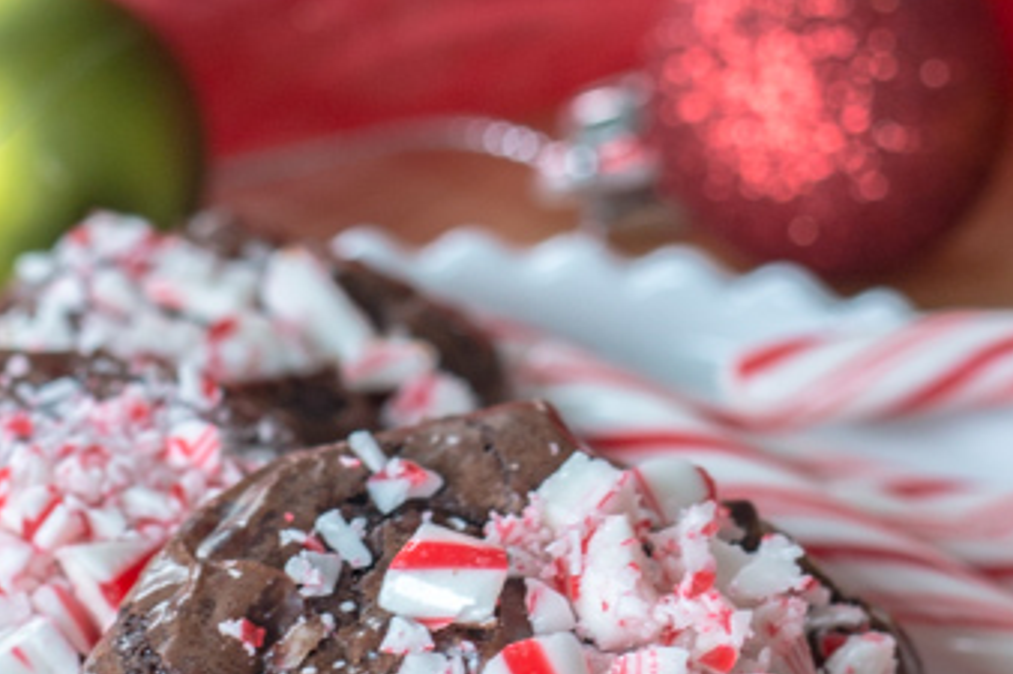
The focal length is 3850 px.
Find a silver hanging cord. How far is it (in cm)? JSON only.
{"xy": [555, 160], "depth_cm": 44.2}
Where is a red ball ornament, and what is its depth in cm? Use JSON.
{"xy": [825, 88], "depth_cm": 41.1}
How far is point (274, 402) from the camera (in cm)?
35.3
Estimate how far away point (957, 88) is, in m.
0.412
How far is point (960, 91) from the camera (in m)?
0.412
